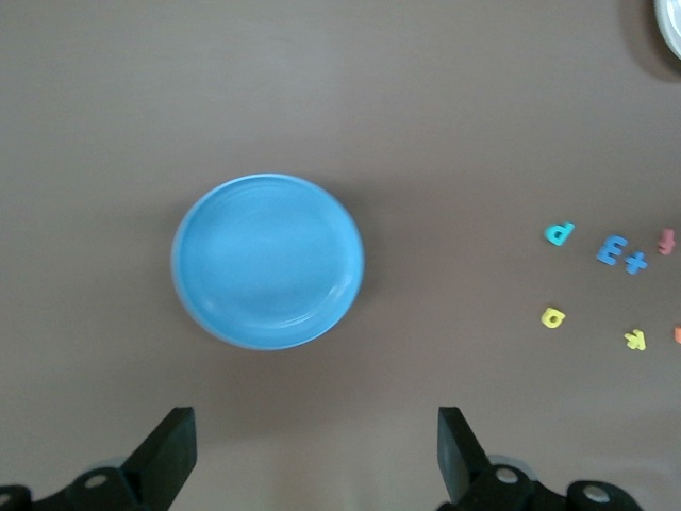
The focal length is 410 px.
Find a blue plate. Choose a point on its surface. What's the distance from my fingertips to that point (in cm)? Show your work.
Where the fingertips would meet: pixel (317, 416), depth: about 16.4 cm
Blue plate: pixel (268, 254), depth: about 45.6 cm
Ahead = object depth - fingertip depth = 45.6 - 16.4 = 29.2 cm
Right of the fingertips: about -7.3 cm
Down from the fingertips: about -6.8 cm
Straight-line distance = sqrt(ahead^2 + right^2 + down^2) = sqrt(29.2^2 + (-7.3)^2 + (-6.8)^2) = 30.9 cm
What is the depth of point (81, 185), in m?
0.41
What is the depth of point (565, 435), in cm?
61.0
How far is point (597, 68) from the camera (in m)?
0.45
